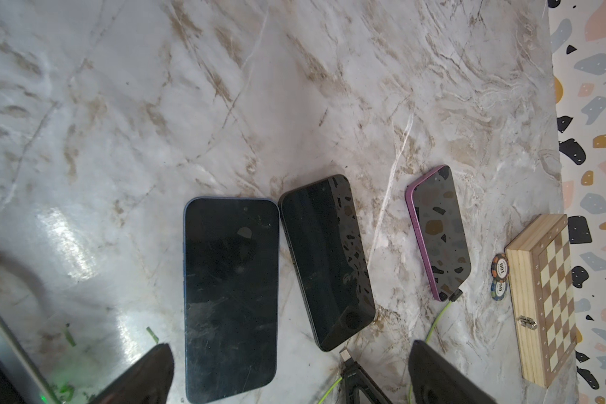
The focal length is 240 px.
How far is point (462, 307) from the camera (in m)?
0.320
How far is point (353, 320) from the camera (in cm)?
23.2
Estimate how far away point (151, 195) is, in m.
0.161
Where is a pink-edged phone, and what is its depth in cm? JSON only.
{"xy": [430, 193], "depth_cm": 26.2}
